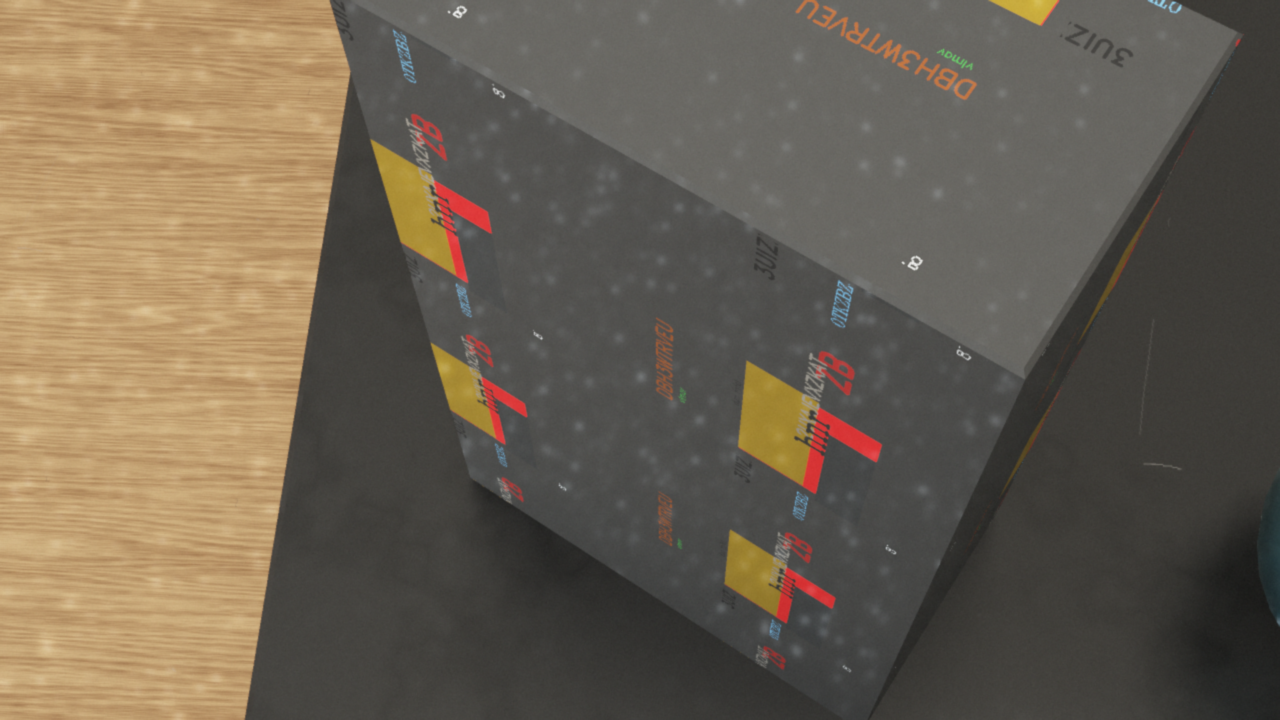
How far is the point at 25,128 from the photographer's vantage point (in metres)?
1.408

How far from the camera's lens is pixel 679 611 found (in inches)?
13.67

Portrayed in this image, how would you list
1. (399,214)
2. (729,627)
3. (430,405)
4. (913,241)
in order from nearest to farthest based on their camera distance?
(913,241) → (399,214) → (729,627) → (430,405)

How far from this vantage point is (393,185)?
0.822 feet

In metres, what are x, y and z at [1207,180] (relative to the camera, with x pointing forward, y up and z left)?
(0.397, 0.045, -0.143)

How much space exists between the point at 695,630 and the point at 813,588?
7.0 centimetres

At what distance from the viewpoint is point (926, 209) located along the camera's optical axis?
19.2 cm

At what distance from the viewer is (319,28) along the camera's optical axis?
4.766 ft

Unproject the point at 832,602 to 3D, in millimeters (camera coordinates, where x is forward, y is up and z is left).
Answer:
(283, -43, -34)

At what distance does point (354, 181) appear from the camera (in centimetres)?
40.1

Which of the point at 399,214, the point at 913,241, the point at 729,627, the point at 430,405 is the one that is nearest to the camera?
the point at 913,241

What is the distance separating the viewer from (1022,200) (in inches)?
7.56

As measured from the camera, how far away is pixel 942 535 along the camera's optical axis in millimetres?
231

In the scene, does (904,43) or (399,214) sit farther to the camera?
(399,214)

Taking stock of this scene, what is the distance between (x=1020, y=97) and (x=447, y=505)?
198mm

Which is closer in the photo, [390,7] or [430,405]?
[390,7]

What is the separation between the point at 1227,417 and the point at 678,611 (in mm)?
136

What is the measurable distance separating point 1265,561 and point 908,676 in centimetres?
7.7

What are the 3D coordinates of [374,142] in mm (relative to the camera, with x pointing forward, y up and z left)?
(241, 33, 41)

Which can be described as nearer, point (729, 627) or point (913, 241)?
point (913, 241)

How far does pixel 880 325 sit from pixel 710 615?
155 mm

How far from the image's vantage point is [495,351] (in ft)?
0.932

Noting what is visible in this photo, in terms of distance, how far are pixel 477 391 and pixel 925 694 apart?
0.118 m
